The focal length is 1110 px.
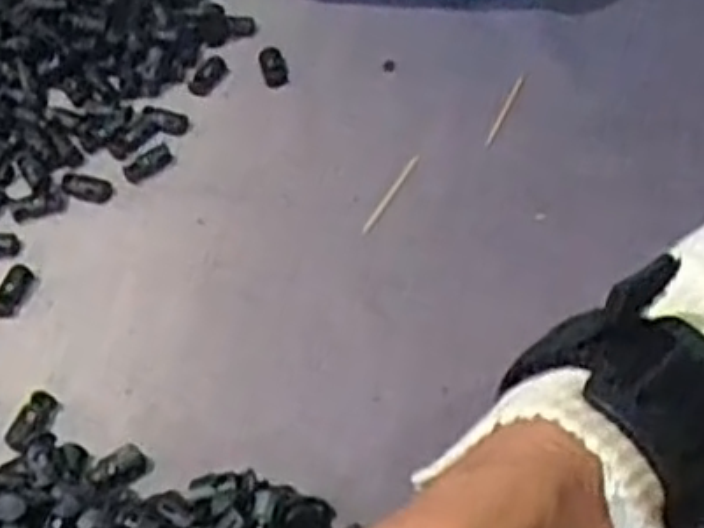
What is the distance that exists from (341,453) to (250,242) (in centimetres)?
13.2

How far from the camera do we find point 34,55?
65.3 centimetres

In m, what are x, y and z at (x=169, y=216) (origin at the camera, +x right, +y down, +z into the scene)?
(-0.096, -0.025, 0.584)

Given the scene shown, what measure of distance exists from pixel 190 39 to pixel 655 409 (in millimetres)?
472

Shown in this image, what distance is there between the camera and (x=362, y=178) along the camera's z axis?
589 mm

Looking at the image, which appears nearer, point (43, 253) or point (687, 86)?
point (43, 253)

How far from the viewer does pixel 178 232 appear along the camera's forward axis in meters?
0.578

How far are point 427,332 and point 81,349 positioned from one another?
16.4 cm

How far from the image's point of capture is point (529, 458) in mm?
236

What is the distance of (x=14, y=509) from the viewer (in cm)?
44.0

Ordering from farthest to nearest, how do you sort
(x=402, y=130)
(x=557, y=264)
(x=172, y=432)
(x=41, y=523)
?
(x=402, y=130) → (x=557, y=264) → (x=172, y=432) → (x=41, y=523)

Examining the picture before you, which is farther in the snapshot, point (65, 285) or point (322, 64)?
point (322, 64)

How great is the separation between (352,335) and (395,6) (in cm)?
26.0

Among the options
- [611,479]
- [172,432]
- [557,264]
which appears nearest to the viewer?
[611,479]

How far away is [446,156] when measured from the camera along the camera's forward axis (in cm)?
59.3

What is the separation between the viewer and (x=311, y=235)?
1.864 feet

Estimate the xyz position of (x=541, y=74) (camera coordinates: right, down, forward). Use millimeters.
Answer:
(109, -109, 630)

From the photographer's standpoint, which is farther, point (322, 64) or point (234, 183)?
point (322, 64)

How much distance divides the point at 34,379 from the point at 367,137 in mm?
218

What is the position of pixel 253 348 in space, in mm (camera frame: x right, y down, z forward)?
(-46, 39, 524)

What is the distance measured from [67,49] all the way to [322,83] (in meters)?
0.152

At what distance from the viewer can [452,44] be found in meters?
0.660

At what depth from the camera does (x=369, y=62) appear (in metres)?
0.654
